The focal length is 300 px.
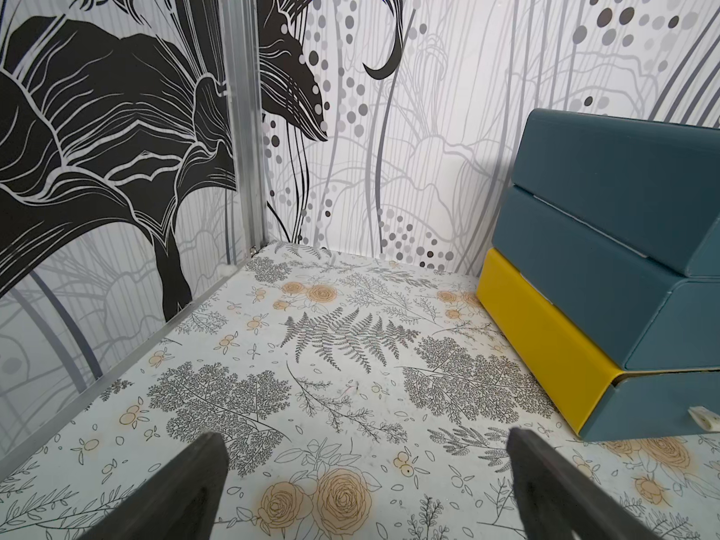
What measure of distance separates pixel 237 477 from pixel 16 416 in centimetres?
19.8

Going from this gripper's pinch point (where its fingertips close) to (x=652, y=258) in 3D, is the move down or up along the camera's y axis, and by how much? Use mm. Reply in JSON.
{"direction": "up", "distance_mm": 59}

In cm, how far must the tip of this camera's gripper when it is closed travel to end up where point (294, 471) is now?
15.4

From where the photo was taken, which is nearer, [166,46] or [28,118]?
[28,118]

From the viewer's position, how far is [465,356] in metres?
0.332

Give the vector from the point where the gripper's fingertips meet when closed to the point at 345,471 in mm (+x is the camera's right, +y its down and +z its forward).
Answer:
(-11, 87, 125)

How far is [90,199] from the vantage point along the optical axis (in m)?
0.273

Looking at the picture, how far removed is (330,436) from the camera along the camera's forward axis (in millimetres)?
240

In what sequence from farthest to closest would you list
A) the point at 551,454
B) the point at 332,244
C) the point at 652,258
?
the point at 332,244
the point at 652,258
the point at 551,454

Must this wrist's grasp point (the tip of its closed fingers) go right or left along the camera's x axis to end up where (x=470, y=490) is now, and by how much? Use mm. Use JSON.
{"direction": "right", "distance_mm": 80}

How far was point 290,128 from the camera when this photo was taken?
46.3 cm

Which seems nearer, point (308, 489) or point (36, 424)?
point (308, 489)

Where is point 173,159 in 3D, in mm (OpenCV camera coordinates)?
(-216, -120, 351)

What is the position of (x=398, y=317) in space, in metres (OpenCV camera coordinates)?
(0.048, 0.056, 0.374)

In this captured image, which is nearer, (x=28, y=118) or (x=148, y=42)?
(x=28, y=118)

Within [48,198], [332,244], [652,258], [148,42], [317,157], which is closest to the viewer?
[652,258]

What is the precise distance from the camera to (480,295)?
42.1 centimetres

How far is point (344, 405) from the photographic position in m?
0.264

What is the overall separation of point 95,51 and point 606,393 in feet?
1.596

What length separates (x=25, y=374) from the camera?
0.821 feet

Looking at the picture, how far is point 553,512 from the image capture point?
74mm

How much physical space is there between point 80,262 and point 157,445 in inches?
6.88

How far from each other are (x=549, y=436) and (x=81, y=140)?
466 millimetres

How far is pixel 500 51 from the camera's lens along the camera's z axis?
1.207 feet

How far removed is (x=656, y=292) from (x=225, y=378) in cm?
33.4

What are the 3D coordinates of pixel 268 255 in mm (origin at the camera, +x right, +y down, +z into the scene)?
(-140, -20, 464)

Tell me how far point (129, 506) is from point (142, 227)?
0.338 meters
